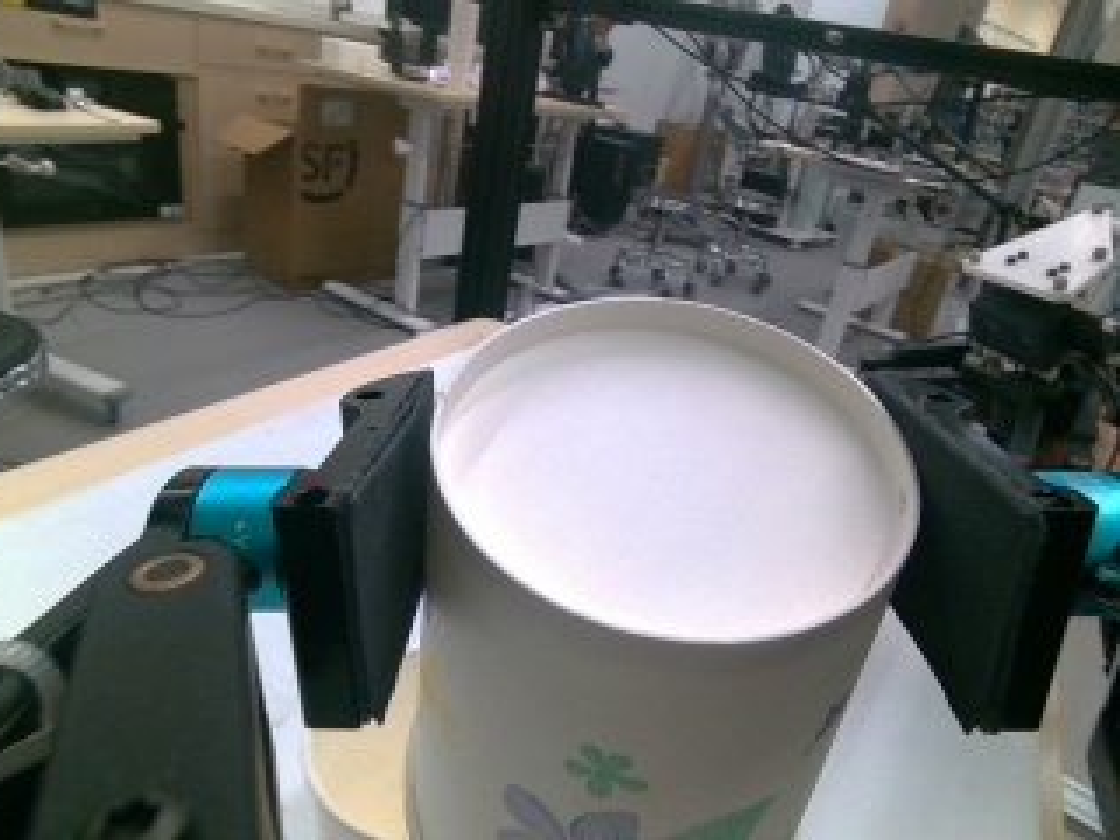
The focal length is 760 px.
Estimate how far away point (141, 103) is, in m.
2.445
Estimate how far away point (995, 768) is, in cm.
36.7
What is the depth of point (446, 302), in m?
2.704
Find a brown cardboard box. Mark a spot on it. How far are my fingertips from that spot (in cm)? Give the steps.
Where the fingertips would meet: at (642, 470), depth ≈ 11.4 cm
Brown cardboard box: at (323, 201), depth ≈ 257.5 cm
Ahead = object depth - fingertip depth = 257.5 - 11.4 = 246.1 cm
Right of the fingertips ≈ -87.4 cm
Down from the fingertips ≈ -75.0 cm
Straight-line distance = √(ahead² + right² + down²) = √(246.1² + (-87.4)² + (-75.0)²) = 271.7 cm
